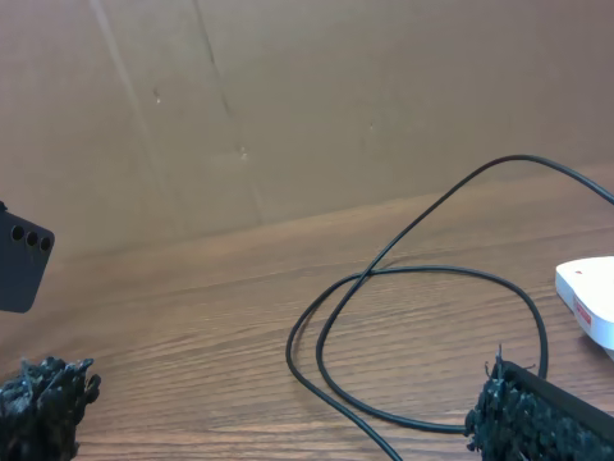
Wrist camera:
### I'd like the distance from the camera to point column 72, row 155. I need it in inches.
Maybe 25.4 inches.

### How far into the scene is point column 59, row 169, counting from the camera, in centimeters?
Its depth is about 65.7 centimeters.

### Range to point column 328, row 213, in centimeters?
64.7 centimeters or so.

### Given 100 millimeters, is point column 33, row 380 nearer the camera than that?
yes

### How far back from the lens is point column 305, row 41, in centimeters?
54.6 centimeters or so.

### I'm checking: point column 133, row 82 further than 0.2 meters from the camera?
yes

